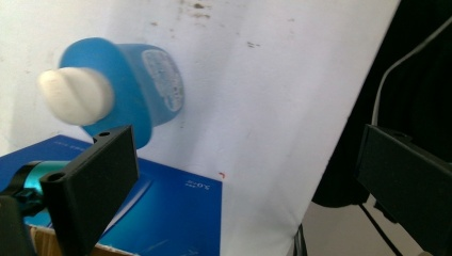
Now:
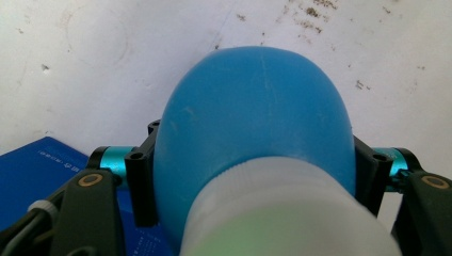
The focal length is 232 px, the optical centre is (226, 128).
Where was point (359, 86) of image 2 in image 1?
[251, 46]
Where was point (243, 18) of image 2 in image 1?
[155, 24]
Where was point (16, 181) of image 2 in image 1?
[42, 156]
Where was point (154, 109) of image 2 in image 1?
hidden
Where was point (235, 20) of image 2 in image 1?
[150, 27]
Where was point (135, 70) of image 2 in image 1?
hidden
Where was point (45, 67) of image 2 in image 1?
hidden
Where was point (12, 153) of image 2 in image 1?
[38, 143]
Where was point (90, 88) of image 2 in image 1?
hidden
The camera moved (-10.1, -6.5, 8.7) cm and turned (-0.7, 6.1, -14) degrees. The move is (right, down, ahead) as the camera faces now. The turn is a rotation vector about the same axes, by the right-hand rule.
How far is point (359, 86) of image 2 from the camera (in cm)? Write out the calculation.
Same point in image 1: (251, 46)
Lens distortion: small
Without the rotation = (251, 46) rotated by (0.7, -6.1, 14) degrees = (246, 49)
Disparity in x = 246 - 359 = -113 px
Pixels from centre = 246 - 226 = 20 px
Depth = (focal length * move right - pixels from centre * move ahead) / disparity = (232 * (-10.1) - 20 * 8.7) / (-113) = (-2343.2 - 174) / (-113) = -2517.2 / (-113) = 22.3 cm
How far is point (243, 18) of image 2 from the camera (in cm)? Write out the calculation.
Same point in image 1: (155, 24)
Lens distortion: small
Without the rotation = (155, 24) rotated by (0.7, -6.1, 14) degrees = (156, -1)
Disparity in x = 156 - 243 = -87 px
Pixels from centre = 156 - 226 = -70 px
Depth = (focal length * move right - pixels from centre * move ahead) / disparity = (232 * (-10.1) - (-70) * 8.7) / (-87) = (-2343.2 - (-609)) / (-87) = -1734.2 / (-87) = 19.9 cm
